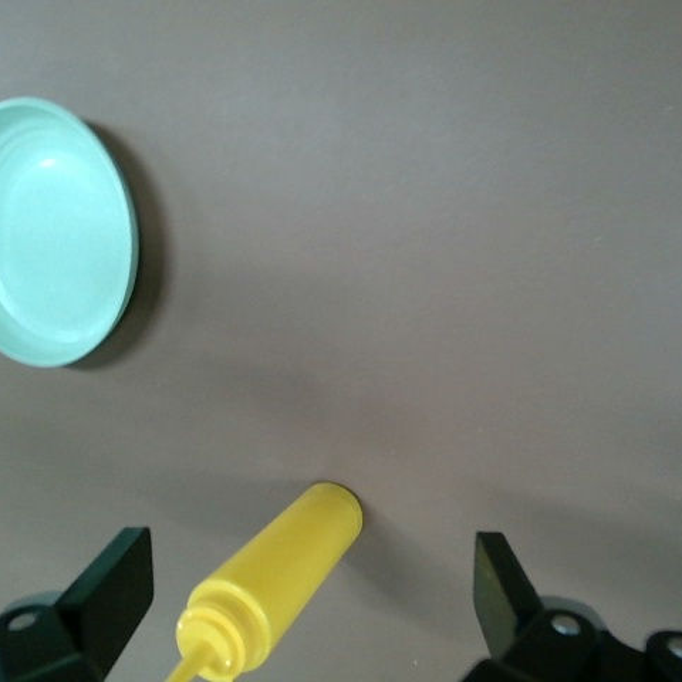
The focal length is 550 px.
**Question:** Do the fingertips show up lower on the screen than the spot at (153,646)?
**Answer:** no

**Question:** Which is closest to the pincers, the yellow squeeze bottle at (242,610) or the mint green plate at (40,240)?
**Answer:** the yellow squeeze bottle

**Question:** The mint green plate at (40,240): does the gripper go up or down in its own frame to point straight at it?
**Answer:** up

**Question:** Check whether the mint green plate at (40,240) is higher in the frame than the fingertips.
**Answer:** yes

